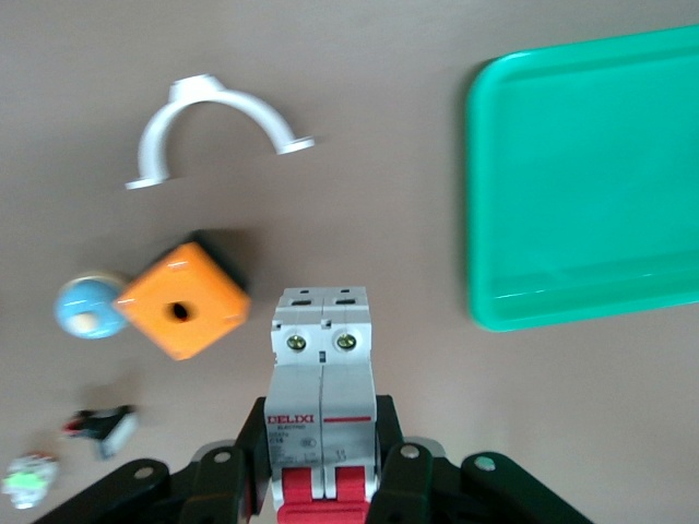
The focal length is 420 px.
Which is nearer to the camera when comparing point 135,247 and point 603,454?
point 135,247

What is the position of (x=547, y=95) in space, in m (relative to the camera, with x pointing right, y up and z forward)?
(0.168, 0.145, 0.360)

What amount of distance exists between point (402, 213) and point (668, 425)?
0.489m

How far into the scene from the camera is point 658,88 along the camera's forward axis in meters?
0.364

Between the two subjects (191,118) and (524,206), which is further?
(524,206)

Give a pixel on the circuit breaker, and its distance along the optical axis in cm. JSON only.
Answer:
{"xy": [324, 377], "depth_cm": 14.6}

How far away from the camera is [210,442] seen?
51.4 cm

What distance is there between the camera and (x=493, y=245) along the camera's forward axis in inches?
16.58

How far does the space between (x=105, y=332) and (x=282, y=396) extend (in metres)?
0.328

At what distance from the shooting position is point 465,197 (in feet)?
1.303

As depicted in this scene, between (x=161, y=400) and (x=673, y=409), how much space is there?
64.4cm

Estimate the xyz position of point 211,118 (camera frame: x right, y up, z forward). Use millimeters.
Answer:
(-117, 120, 348)

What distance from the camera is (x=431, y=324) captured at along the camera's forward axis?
0.461m

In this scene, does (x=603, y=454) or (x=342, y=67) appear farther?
(x=603, y=454)

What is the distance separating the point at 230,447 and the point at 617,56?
38.9cm

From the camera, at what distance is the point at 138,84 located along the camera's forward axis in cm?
33.3

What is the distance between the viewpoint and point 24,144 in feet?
1.135

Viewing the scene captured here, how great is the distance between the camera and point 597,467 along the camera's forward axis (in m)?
0.593
